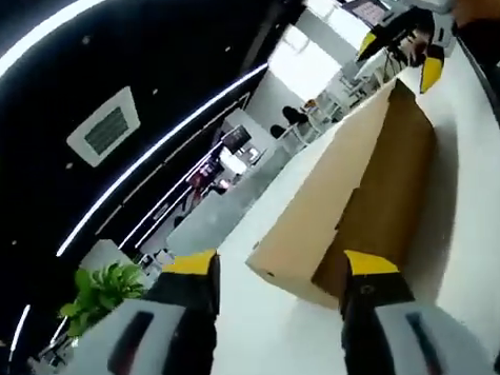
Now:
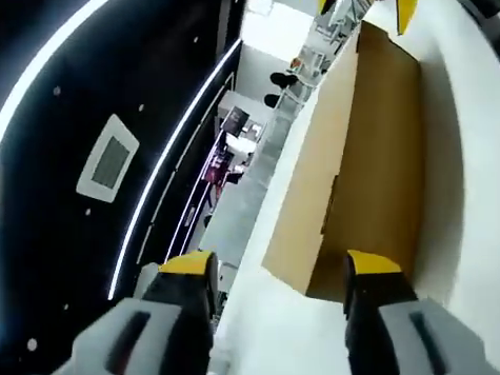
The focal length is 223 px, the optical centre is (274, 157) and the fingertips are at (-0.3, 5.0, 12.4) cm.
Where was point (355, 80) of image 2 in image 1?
[382, 123]
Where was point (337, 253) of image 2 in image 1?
[333, 258]
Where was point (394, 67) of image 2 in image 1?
[414, 125]
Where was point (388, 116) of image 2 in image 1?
[402, 162]
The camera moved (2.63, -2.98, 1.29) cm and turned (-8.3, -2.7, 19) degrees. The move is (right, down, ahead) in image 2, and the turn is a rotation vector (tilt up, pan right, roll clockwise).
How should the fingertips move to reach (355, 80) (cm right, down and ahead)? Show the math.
Same point in image 1: (382, 123)
Lens distortion: noticeable, but triangulation still works here
With the camera's turn undone = (382, 123) rotated by (8.3, 2.7, -19) degrees = (377, 50)
Parallax in y = 50 - 80 = -30 px
Pixels from centre = 50 - 157 = -107 px
Depth = (focal length * move down - pixels from centre * move ahead) / parallax = (223 * (-2.98) - (-107) * 1.29) / (-30) = (-664.54 - (-138.03)) / (-30) = -526.51 / (-30) = 17.6 cm
Right of the camera: about 7.0 cm
Down from the camera: about -6.7 cm
Offset = (right, down, depth) - fingertips = (7.0, -6.7, 17.6) - (-0.3, 5.0, 12.4) = (7.3, -11.7, 5.2) cm
Between the fingers? no
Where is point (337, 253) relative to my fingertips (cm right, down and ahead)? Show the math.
Same point in image 1: (333, 258)
Lens distortion: noticeable, but triangulation still works here
With the camera's turn undone = (333, 258) rotated by (8.3, 2.7, -19) degrees = (365, 198)
Parallax in y = 198 - 253 = -55 px
Pixels from centre = 198 - 157 = 41 px
Depth = (focal length * move down - pixels from centre * move ahead) / parallax = (223 * (-2.98) - 41 * 1.29) / (-55) = (-664.54 - 52.89) / (-55) = -717.43 / (-55) = 13.0 cm
Right of the camera: about 4.1 cm
Down from the camera: about 6.2 cm
Offset = (right, down, depth) - fingertips = (4.1, 6.2, 13.0) - (-0.3, 5.0, 12.4) = (4.4, 1.2, 0.6) cm
Between the fingers? maybe
